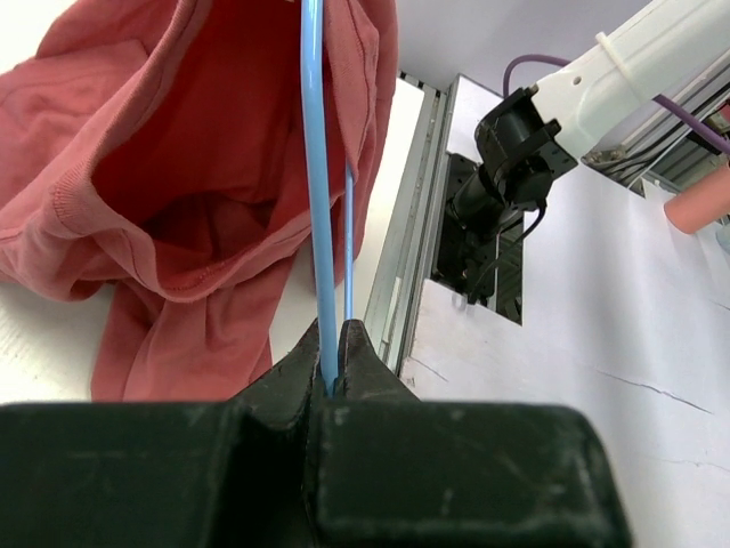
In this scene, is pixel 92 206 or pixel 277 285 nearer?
pixel 92 206

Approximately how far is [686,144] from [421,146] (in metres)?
0.552

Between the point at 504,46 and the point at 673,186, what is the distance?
41.6 cm

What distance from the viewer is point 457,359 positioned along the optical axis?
414 mm

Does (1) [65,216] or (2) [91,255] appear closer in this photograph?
(1) [65,216]

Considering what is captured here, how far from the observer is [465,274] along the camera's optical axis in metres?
0.467

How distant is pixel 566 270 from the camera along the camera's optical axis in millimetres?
552

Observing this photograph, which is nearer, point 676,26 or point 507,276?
point 676,26

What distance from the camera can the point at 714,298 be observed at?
65.0 centimetres

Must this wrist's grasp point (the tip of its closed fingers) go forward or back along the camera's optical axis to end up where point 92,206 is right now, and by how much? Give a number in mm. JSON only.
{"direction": "forward", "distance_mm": 33}

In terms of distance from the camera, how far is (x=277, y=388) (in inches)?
3.46

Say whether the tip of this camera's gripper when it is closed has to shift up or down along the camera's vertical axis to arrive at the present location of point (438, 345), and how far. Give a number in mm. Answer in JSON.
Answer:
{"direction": "down", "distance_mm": 45}

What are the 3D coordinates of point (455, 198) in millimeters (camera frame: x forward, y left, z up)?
(498, -110, 89)

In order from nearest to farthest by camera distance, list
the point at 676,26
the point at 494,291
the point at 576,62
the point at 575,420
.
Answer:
1. the point at 575,420
2. the point at 676,26
3. the point at 576,62
4. the point at 494,291

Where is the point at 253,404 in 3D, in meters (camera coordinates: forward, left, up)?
(0.078, 0.018, -0.022)

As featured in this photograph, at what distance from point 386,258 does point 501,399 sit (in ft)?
0.558

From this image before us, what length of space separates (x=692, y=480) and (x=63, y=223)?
59.0cm

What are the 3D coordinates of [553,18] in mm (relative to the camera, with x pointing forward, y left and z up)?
(597, -266, 350)

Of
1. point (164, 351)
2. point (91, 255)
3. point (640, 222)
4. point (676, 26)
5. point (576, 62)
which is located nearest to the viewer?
point (91, 255)

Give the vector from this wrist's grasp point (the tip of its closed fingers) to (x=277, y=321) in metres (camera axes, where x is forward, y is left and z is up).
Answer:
(0.214, 0.058, -0.018)

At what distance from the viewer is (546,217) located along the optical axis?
0.591 metres

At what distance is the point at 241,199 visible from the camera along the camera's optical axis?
1.143 ft

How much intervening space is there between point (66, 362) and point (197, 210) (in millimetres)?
136

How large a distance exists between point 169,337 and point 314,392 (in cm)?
23.3

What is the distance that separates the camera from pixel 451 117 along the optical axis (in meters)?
0.616

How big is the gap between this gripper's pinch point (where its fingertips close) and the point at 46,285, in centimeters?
18.5

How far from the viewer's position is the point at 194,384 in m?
0.294
